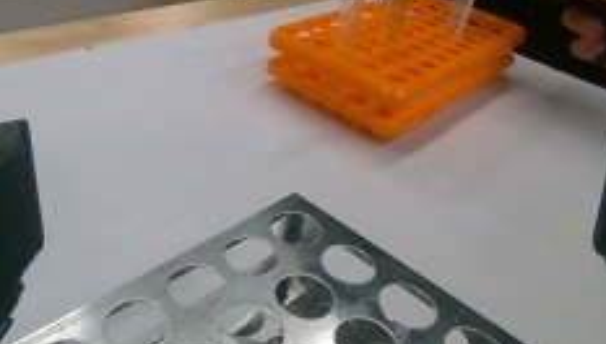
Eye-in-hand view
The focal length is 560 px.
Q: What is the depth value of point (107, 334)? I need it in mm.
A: 155mm or so.
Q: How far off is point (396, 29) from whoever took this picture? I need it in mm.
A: Roughly 427mm.
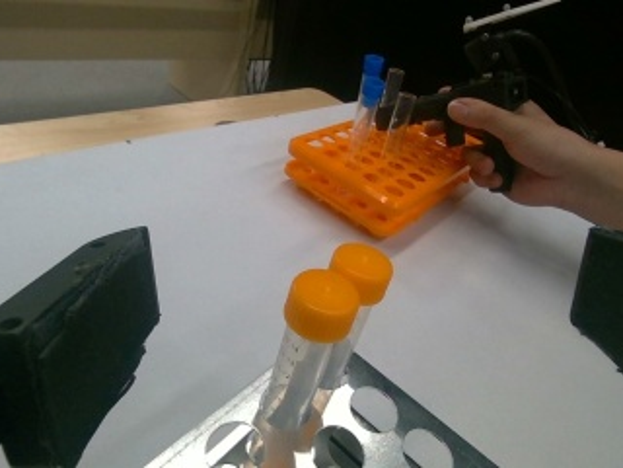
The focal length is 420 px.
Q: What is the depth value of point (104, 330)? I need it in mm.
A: 71mm or so.
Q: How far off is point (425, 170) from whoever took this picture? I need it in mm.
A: Roughly 407mm.
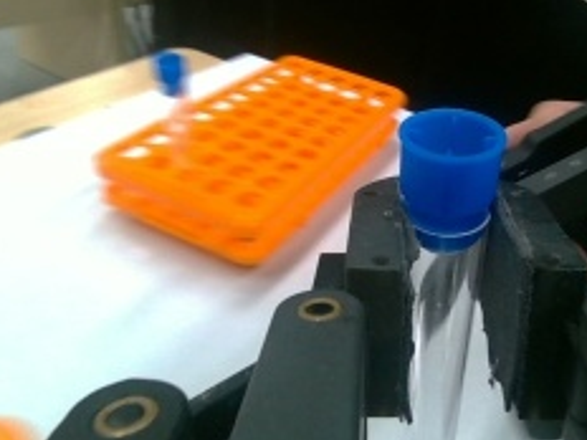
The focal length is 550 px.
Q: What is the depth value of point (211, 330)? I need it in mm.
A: 315mm or so.
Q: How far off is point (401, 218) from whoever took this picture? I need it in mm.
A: Roughly 93mm.
